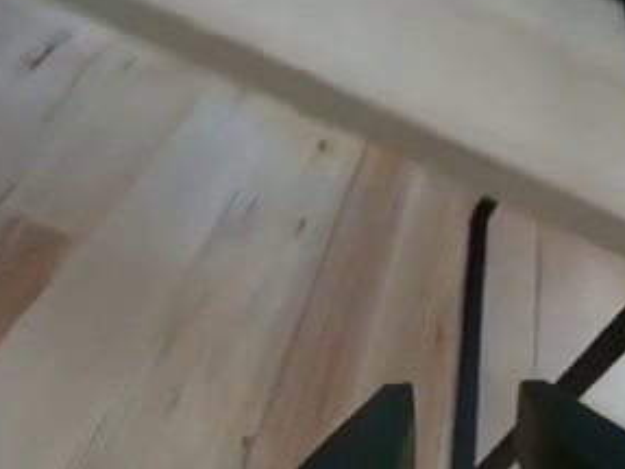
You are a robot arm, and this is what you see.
From where the picture was taken, the spot at pixel [377, 127] is about 184 mm away.
From where the picture was taken, the spot at pixel [491, 40] is about 239 mm away.
From where the picture was taken, the spot at pixel [560, 339] is about 368 mm away.
From where the picture was taken, the spot at pixel [558, 217] is about 186 mm away.
From where the picture was taken, the spot at pixel [299, 363] is about 302 mm away.
From where the picture was taken, the spot at pixel [1, 326] is about 273 mm away.
